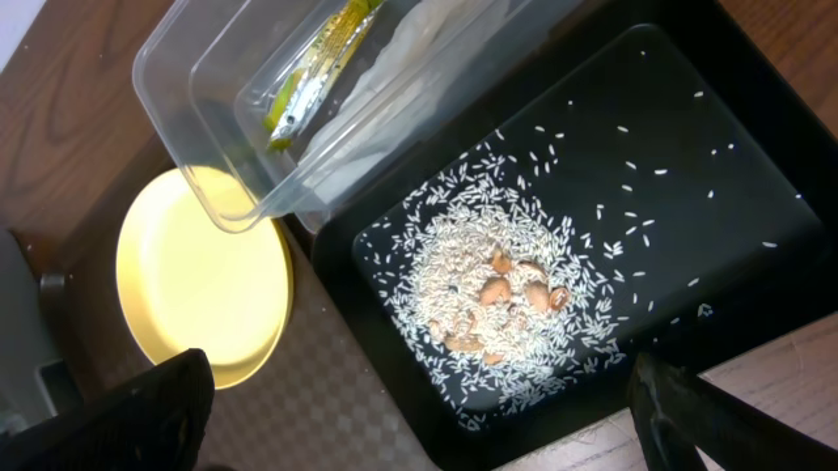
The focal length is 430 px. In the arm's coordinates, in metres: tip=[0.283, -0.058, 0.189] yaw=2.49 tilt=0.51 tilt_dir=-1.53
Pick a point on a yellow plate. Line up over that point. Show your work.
Yellow plate: pixel (202, 276)
Spot straight below the gripper: (516, 276)
Offset right in the image ≈ -0.268 m
Offset up in the image ≈ -0.016 m
Image right, in the arm's axes = (cos(yaw), sin(yaw)) = (cos(2.49), sin(2.49)) = (-0.795, 0.606)
Image up, in the arm's axes = (-sin(yaw), cos(yaw)) = (-0.606, -0.795)
Move = offset right × image right + offset up × image up = -0.268 × (-0.795, 0.606) + (-0.016) × (-0.606, -0.795) = (0.223, -0.150) m
Target = tip + move = (0.283, -0.058) + (0.223, -0.150) = (0.506, -0.208) m
Length of the move = √(0.223² + (-0.150)²) = 0.269 m
Already lined up (within 0.02 m)? 0.269 ≥ 0.02, so no
